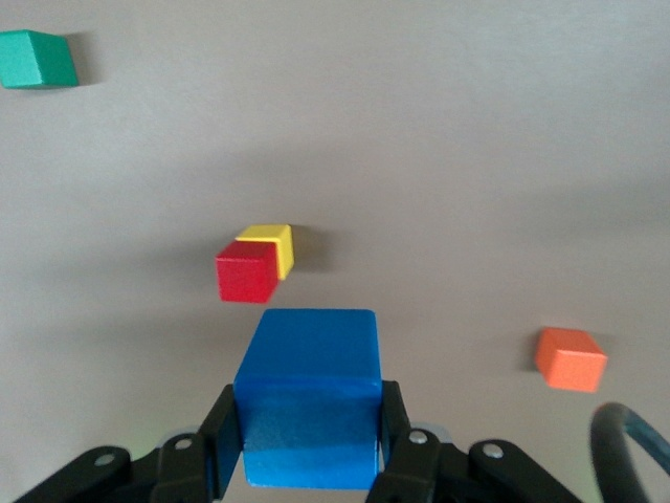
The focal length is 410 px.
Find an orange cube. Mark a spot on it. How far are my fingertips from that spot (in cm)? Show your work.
Where the fingertips would meet: at (310, 400), depth ≈ 16.4 cm
Orange cube: at (571, 362), depth ≈ 43.6 cm
Forward = object depth - fingertip depth = 43.6 - 16.4 = 27.2 cm
Right of the fingertips ≈ 26.4 cm
Down from the fingertips ≈ 5.8 cm
Total distance = √(forward² + right² + down²) = √(27.2² + 26.4² + 5.8²) = 38.3 cm
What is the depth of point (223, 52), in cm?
41.3
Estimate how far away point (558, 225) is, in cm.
43.2
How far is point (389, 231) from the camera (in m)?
0.459
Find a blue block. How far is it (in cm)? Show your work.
Position in the image: (308, 381)
Edge pixels: (236, 399), (380, 399)
Apparent span = 380 - 236 = 144 px
Physical span ≈ 4.7 cm
Depth = focal length · physical span / apparent span = 410 · 4.7 / 144 = 13.4 cm
